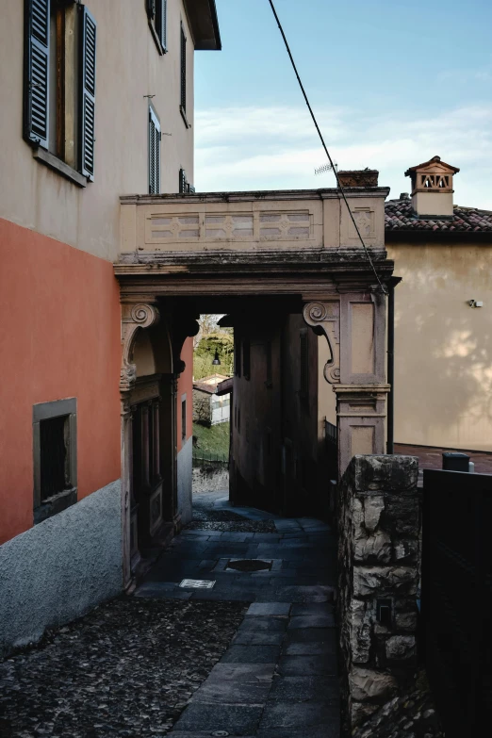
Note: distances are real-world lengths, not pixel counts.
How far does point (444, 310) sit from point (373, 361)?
10559mm

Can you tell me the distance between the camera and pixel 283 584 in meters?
9.25

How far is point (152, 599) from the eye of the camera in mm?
8523

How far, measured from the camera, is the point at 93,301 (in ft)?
25.1

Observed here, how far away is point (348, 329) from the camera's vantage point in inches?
334

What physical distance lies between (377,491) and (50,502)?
141 inches

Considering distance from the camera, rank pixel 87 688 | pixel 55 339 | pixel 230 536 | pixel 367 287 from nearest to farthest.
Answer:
pixel 87 688, pixel 55 339, pixel 367 287, pixel 230 536

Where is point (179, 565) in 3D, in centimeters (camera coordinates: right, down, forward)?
(-102, 301, 1041)

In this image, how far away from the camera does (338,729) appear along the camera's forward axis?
4477 millimetres

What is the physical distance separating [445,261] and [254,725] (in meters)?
15.3

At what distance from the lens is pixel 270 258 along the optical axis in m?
8.43

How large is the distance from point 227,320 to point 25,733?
18.4 m

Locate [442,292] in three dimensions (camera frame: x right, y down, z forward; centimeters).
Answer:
(525, -204, 1812)

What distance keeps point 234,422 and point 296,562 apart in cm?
1907

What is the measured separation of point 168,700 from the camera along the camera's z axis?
5.23m

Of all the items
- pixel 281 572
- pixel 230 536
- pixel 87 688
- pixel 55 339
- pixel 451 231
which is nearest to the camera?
pixel 87 688

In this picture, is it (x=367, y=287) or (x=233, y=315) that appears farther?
(x=233, y=315)

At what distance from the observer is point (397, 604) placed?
13.2 ft

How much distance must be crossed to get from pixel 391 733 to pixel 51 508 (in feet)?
12.9

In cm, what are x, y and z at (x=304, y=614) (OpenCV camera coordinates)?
(68, 285, 788)

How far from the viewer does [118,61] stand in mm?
8750

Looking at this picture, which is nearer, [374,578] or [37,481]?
[374,578]

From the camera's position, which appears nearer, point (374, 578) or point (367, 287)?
point (374, 578)
